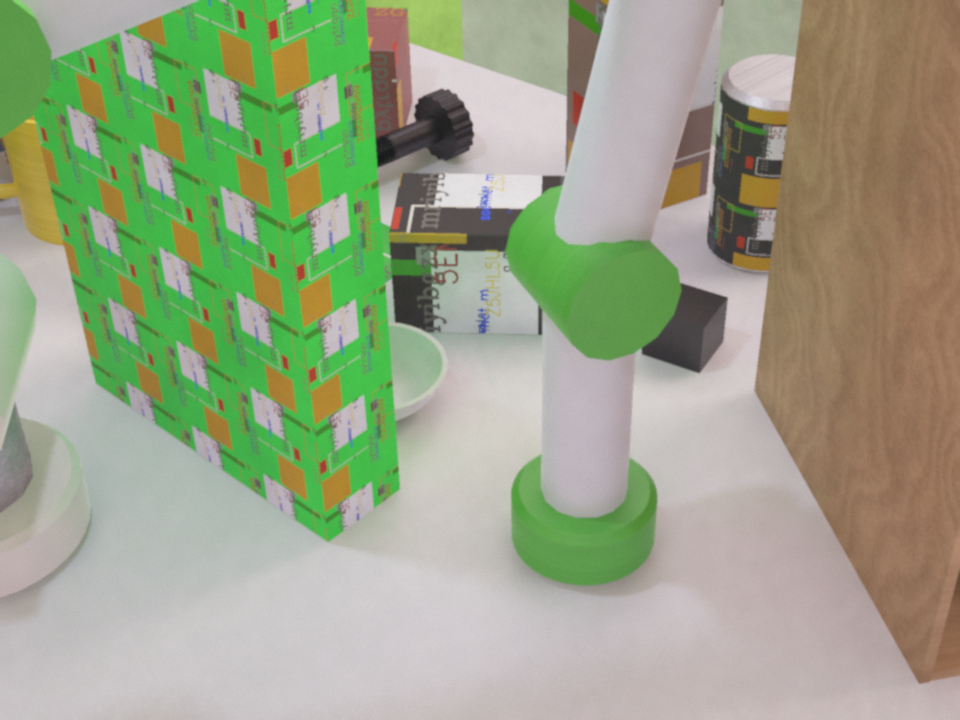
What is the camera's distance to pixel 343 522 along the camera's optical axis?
75.5 cm

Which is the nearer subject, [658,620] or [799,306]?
[658,620]

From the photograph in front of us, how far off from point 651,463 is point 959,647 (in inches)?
7.36

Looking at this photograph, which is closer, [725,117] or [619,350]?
[619,350]

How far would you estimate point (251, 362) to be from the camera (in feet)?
2.35

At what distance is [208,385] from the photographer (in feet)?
2.49

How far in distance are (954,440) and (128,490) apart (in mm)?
423

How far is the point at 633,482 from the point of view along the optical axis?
2.405 ft

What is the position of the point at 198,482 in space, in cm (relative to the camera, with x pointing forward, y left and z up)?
(79.0, 15.0, -6.5)

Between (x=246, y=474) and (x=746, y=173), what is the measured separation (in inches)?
13.71

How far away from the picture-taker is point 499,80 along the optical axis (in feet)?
3.74

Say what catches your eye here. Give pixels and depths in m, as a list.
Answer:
- bolt (430, 130): 1.022 m

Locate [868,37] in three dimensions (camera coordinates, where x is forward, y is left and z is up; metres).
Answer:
(0.631, -0.166, 0.137)

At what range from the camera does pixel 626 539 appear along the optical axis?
709 millimetres

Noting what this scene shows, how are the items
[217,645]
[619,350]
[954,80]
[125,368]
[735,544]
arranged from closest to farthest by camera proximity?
[954,80] → [619,350] → [217,645] → [735,544] → [125,368]

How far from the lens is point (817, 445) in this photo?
75.7 centimetres

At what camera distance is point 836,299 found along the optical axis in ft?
2.32

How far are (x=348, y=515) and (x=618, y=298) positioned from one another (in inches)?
8.28
